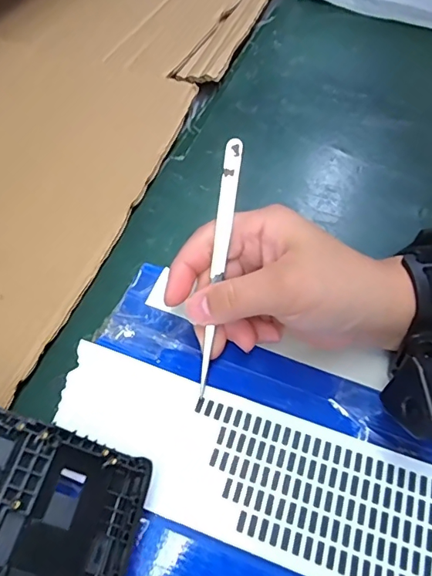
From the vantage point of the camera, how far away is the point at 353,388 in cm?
26.4

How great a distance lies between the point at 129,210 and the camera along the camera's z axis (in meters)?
0.32

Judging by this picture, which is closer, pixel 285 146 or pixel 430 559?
pixel 430 559

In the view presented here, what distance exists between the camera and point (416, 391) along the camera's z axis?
221 mm

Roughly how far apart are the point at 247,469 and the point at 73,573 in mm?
88

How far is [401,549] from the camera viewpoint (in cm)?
22.1

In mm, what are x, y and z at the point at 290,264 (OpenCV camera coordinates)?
(35, -11, 220)

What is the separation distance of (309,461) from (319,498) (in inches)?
0.65

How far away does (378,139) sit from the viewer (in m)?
0.39

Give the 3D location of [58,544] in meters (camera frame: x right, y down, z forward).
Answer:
(-0.060, 0.096, 0.182)

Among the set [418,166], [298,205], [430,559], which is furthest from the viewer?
[418,166]

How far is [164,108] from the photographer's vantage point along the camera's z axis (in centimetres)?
36.9

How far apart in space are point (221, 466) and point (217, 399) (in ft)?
0.11

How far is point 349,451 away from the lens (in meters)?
0.24

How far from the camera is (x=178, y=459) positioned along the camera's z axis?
0.767 ft

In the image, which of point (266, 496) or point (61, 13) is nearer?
point (266, 496)

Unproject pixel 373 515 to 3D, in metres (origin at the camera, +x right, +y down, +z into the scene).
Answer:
(0.073, 0.105, 0.227)

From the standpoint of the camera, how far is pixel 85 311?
282 mm

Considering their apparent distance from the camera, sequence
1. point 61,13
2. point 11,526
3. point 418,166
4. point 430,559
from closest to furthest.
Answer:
point 11,526, point 430,559, point 418,166, point 61,13

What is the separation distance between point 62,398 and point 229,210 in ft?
0.43

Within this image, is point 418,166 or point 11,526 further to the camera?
point 418,166

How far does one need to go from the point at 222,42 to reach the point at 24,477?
393mm

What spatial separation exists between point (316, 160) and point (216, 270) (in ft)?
0.56
